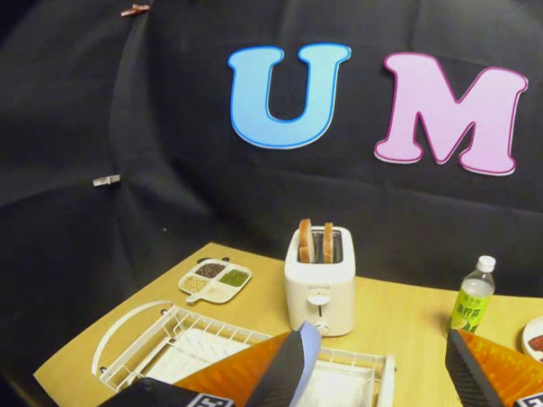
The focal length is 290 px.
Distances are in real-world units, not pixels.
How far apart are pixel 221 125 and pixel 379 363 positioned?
0.731m

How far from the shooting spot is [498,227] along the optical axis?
1.840 feet

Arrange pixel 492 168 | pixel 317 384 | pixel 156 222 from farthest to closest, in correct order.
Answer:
1. pixel 156 222
2. pixel 492 168
3. pixel 317 384

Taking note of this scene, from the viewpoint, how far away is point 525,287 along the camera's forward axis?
56.7cm

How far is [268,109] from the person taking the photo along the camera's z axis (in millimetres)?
709

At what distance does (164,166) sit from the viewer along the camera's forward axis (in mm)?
934

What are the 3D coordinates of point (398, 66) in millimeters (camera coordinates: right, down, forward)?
(254, -363, 552)

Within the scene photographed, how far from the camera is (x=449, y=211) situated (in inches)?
23.72

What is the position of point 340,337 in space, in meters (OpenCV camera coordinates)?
(0.112, 0.291, 0.496)

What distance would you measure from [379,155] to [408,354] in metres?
0.491

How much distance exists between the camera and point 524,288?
0.569m

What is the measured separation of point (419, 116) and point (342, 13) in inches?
14.28

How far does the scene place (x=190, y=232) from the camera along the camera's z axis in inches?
38.28

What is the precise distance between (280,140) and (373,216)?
31.6 cm

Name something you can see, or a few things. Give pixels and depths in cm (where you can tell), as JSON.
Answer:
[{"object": "bottle", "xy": [472, 302], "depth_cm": 37.3}, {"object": "divided snack tray", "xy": [214, 279], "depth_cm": 68.2}, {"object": "plate", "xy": [310, 350]}, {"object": "white toaster", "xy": [320, 287], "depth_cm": 44.8}, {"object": "white wire dish rack", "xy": [383, 402]}, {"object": "small dish", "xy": [528, 334], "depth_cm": 34.9}]

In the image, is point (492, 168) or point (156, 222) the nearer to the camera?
point (492, 168)

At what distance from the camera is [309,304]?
46.0cm

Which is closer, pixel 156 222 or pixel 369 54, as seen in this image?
pixel 369 54
